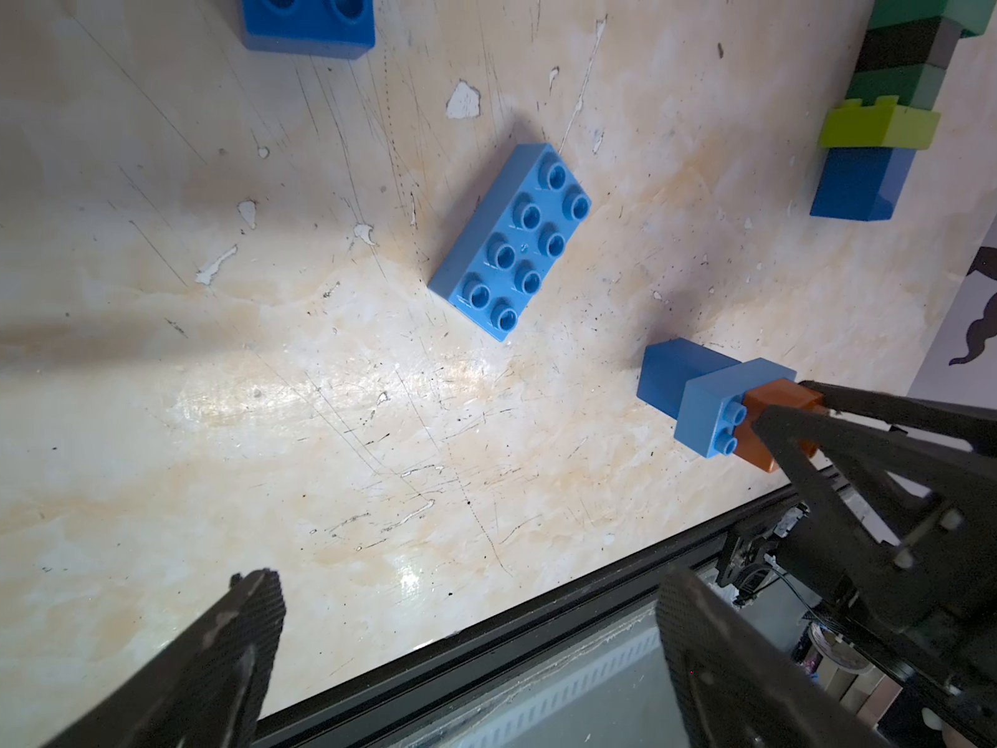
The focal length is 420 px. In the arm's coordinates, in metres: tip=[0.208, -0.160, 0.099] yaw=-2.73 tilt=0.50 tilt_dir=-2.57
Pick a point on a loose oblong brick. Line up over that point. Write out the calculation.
Loose oblong brick: at (513, 243)
Spot straight below the gripper: (358, 413)
Gap right in the image: about 0.057 m
Gap up in the image: about 0.061 m
Image right, in the arm's axes = (cos(yaw), sin(yaw)) = (cos(-2.73), sin(-2.73)) = (-0.916, -0.400)
Image up, in the arm's axes = (-sin(yaw), cos(yaw)) = (0.400, -0.916)
Move = gap right * image right + gap up * image up = 0.057 * (-0.916, -0.400) + 0.061 * (0.400, -0.916) = (-0.028, -0.079) m
Goal = tip + move = (0.208, -0.160) + (-0.028, -0.079) = (0.180, -0.239) m
Length of the move = sqrt((-0.028)^2 + (-0.079)^2) = 0.084 m
Lined up already (within 0.02 m)? 0.084 >= 0.02, so no
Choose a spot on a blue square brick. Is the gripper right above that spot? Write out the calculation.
Blue square brick: at (309, 27)
Spot straight below the gripper: (358, 413)
Gap right in the image: about -0.006 m
Gap up in the image: about 0.115 m
Image right, in the arm's axes = (cos(yaw), sin(yaw)) = (cos(-2.73), sin(-2.73)) = (-0.916, -0.400)
Image up, in the arm's axes = (-sin(yaw), cos(yaw)) = (0.400, -0.916)
Move = gap right * image right + gap up * image up = -0.006 * (-0.916, -0.400) + 0.115 * (0.400, -0.916) = (0.051, -0.103) m
Goal = tip + move = (0.208, -0.160) + (0.051, -0.103) = (0.259, -0.263) m
Length of the move = sqrt(0.051^2 + (-0.103)^2) = 0.115 m
Lined up (within 0.02 m)? 0.115 >= 0.02, so no
